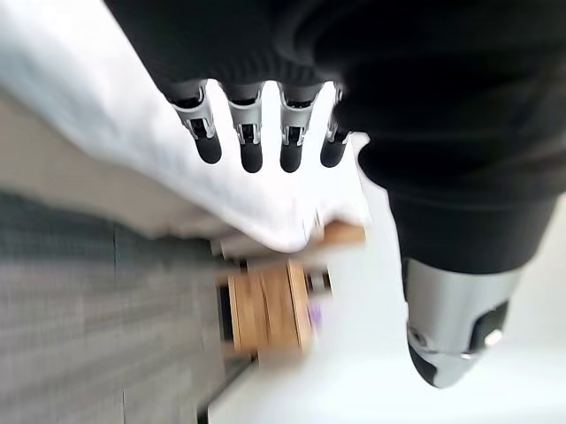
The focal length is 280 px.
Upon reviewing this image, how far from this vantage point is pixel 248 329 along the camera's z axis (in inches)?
49.80

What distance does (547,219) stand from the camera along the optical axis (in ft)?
0.253

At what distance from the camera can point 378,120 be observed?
0.212 ft

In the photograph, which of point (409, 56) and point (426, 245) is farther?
point (426, 245)

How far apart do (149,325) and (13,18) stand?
33.05 inches

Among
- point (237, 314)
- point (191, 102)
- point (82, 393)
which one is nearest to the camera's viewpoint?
point (191, 102)

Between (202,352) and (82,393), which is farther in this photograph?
(202,352)

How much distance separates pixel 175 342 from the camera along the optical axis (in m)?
0.951

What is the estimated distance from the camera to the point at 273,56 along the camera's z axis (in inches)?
2.84

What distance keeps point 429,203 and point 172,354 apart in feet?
3.431

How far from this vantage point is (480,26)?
0.150ft

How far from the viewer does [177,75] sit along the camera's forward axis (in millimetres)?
86

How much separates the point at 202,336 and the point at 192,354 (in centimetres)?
7.8

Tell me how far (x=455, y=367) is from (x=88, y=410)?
0.859 metres

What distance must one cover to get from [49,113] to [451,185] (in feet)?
1.126

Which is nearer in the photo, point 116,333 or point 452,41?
point 452,41

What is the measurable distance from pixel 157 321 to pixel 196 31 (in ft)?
3.223

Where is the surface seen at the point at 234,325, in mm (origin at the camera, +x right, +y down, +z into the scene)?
(-253, 455, 1288)

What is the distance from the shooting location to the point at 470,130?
0.056 m

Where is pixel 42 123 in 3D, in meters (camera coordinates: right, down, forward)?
(-0.250, -0.106, 0.280)

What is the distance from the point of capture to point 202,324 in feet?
3.596

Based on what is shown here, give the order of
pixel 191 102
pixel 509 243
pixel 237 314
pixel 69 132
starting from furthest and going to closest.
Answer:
pixel 237 314
pixel 69 132
pixel 191 102
pixel 509 243

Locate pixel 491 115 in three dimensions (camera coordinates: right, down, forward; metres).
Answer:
(0.039, -0.022, 0.054)
